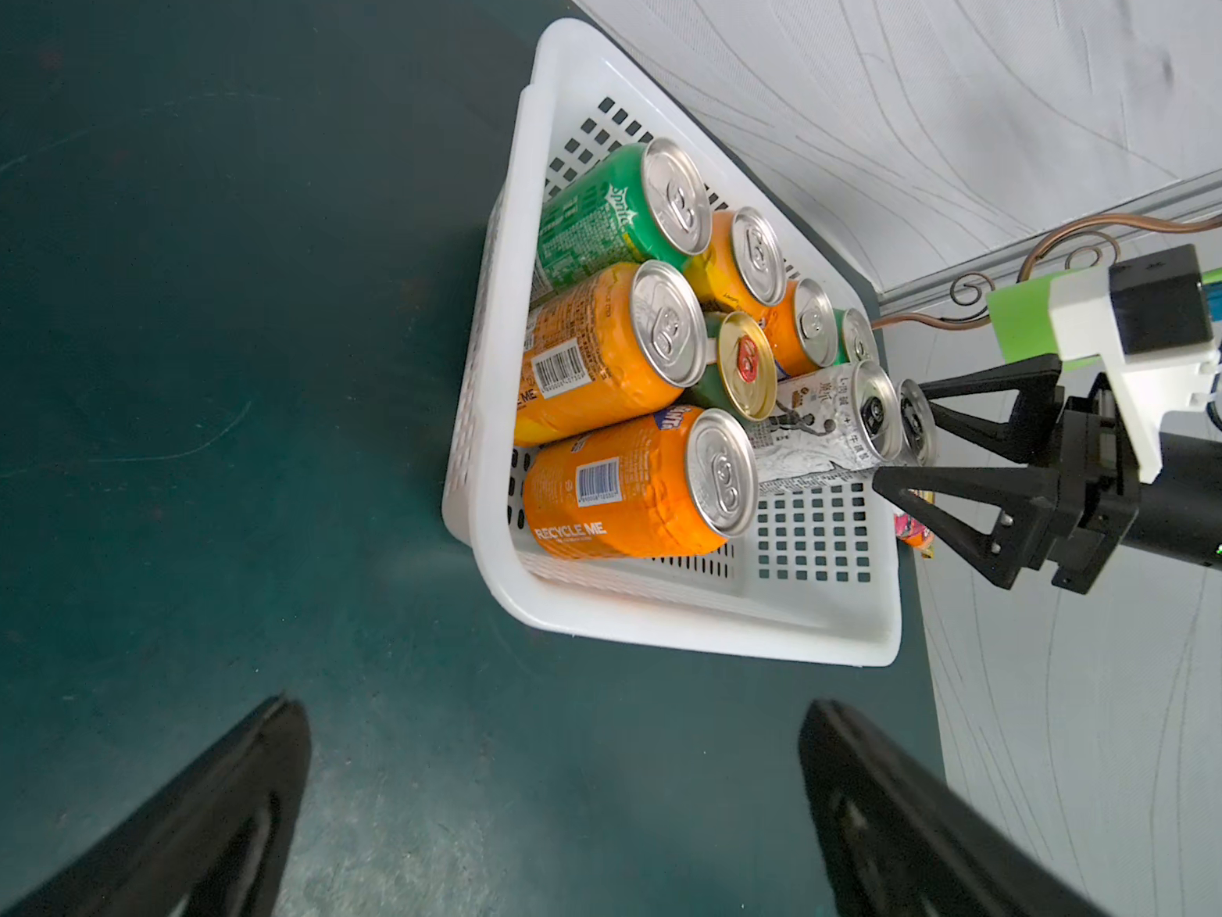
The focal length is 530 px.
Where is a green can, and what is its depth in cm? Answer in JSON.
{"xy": [634, 211], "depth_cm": 23.6}
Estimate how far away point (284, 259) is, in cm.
24.5
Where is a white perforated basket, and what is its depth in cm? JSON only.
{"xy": [795, 592], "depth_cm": 39.2}
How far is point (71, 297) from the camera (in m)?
0.194
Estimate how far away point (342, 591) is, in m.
0.236
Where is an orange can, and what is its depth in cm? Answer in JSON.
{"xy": [644, 488], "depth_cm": 22.5}
